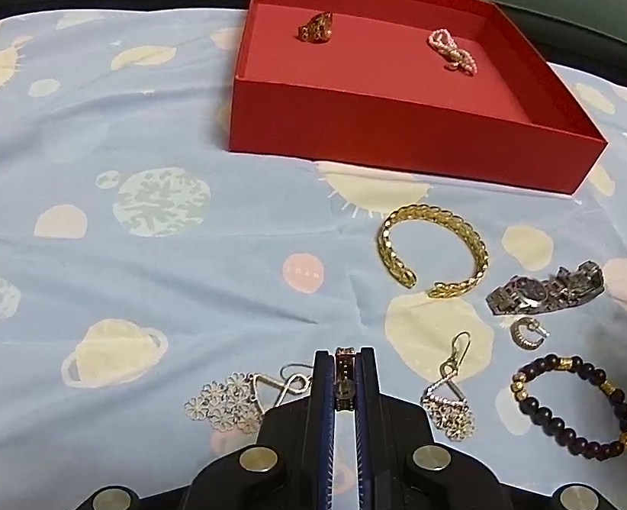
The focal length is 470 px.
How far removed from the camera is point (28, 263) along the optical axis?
0.196 metres

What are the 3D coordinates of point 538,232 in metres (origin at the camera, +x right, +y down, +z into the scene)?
(0.138, -0.014, 0.268)

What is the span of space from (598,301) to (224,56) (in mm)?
310

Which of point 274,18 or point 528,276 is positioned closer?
point 528,276

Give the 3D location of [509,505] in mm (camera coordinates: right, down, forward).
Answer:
(28, 37, 59)

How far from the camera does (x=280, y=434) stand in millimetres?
85

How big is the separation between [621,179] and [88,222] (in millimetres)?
392

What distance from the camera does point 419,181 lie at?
10.70 inches

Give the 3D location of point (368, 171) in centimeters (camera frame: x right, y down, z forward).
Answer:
(3.2, -4.9, 27.2)

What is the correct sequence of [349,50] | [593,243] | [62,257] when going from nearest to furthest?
[62,257]
[593,243]
[349,50]

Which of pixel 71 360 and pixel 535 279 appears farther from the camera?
pixel 535 279

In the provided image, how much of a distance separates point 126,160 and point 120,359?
12.3cm

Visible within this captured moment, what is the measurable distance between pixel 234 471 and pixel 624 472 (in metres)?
0.203

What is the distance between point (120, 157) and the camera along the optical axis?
250mm

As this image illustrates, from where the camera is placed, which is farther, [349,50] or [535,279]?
[349,50]

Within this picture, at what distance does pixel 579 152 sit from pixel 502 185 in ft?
0.190

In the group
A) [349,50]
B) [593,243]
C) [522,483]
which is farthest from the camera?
[349,50]

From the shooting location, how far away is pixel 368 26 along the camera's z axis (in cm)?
41.4

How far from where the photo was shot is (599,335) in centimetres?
22.5

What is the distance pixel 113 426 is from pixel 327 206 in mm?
152

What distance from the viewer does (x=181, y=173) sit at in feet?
0.816

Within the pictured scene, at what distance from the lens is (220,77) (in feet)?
1.031

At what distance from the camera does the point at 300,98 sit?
0.238 meters
